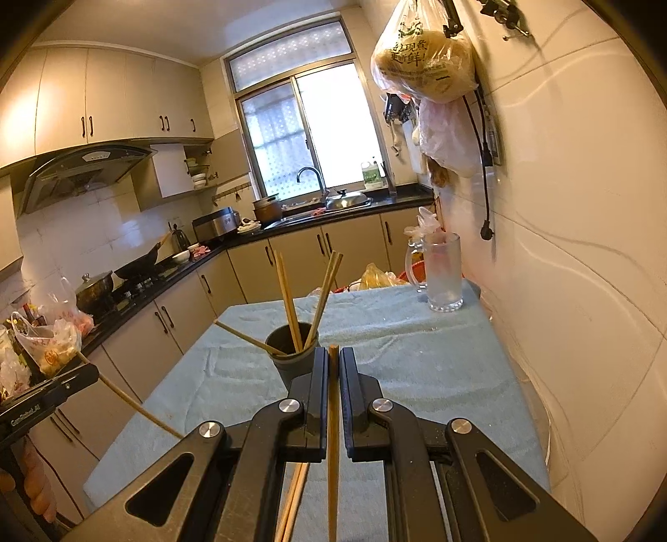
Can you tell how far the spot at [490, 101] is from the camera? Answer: 0.4 metres
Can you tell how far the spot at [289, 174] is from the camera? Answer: 2.1 metres
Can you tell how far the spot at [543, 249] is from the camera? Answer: 0.3 metres
